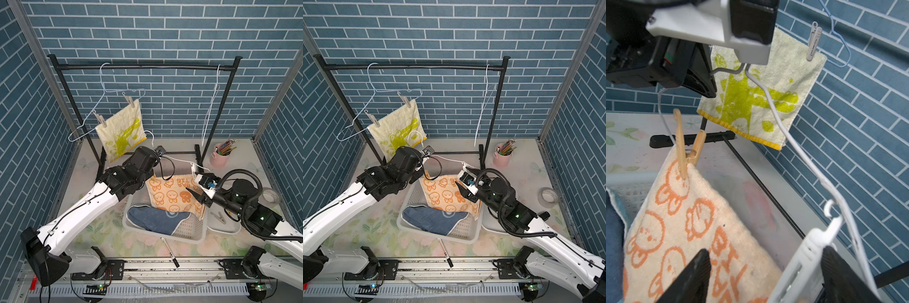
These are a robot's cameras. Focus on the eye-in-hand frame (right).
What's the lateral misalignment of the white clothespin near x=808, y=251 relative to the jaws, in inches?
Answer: Right 1.0 inches
